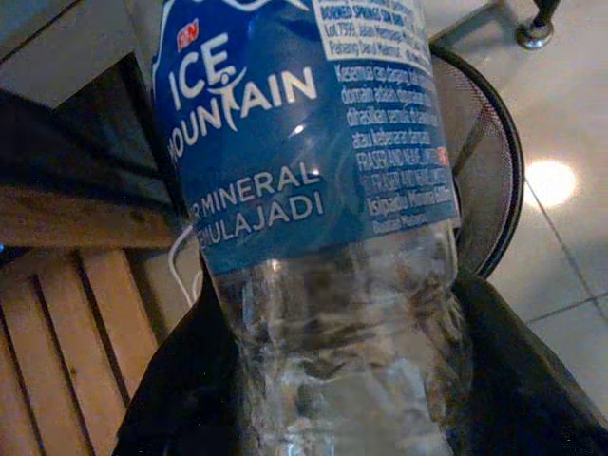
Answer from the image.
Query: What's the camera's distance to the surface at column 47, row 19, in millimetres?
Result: 306 mm
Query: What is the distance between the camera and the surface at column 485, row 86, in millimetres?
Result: 310 mm
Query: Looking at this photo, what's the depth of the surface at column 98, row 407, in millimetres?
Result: 540 mm
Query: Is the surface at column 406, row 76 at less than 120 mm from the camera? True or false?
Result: True
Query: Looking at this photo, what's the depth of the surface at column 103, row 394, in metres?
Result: 0.538 m
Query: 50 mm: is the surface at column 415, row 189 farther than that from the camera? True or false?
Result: True
